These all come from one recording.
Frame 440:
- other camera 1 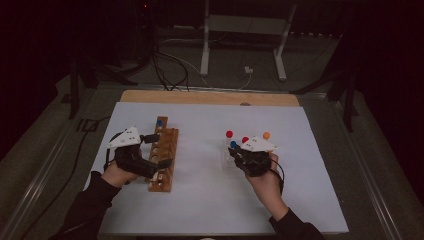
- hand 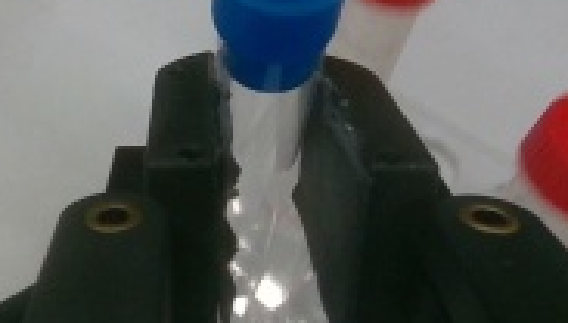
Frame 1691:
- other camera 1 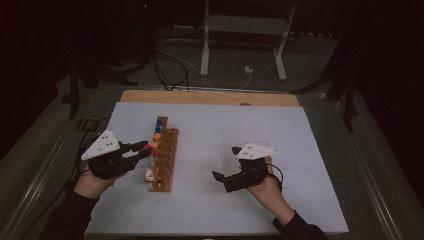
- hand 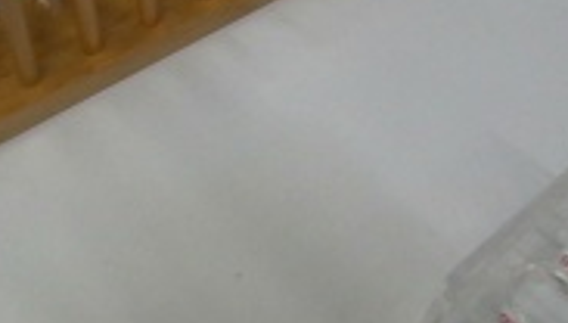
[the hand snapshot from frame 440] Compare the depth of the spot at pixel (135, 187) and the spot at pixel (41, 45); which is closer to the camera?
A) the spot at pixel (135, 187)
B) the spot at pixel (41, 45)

A) the spot at pixel (135, 187)

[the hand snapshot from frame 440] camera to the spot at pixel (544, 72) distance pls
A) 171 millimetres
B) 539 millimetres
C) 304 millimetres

C) 304 millimetres

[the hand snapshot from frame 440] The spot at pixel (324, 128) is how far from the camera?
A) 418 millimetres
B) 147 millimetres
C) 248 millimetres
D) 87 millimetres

D) 87 millimetres

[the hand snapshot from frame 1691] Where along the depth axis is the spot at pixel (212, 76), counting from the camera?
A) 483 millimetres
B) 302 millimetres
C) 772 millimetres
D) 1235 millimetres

B) 302 millimetres

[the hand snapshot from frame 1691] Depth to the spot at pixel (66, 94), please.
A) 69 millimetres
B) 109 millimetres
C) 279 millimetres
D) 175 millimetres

C) 279 millimetres

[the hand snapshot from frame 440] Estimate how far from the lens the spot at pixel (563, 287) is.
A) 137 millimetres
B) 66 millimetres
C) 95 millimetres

B) 66 millimetres

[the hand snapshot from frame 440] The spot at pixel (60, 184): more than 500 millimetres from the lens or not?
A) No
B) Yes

A) No

